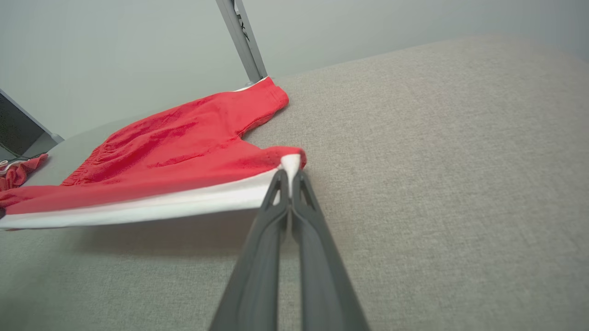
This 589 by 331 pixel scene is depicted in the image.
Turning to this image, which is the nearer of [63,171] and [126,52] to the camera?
[63,171]

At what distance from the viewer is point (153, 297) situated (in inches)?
7.50

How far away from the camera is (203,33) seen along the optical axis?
0.640 m

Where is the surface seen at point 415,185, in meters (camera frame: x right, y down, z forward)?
(0.105, 0.020, 0.192)

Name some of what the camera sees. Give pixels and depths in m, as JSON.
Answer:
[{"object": "garment", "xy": [175, 147], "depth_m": 0.311}]

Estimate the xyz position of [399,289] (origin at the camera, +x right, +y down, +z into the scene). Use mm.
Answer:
(73, 87, 150)

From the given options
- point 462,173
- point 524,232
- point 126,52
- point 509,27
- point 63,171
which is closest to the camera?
point 524,232

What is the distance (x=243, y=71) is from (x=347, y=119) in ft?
1.831

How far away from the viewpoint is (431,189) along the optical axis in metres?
0.186

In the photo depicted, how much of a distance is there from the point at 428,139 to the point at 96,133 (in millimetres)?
633

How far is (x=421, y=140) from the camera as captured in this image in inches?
8.72

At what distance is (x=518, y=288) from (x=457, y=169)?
0.095 meters

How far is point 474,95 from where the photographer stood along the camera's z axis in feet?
0.813

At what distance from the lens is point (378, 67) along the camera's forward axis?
0.352 m

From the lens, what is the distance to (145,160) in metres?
0.311

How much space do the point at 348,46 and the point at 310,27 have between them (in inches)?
4.81

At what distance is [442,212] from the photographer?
172 mm

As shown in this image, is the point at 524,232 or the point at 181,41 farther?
the point at 181,41
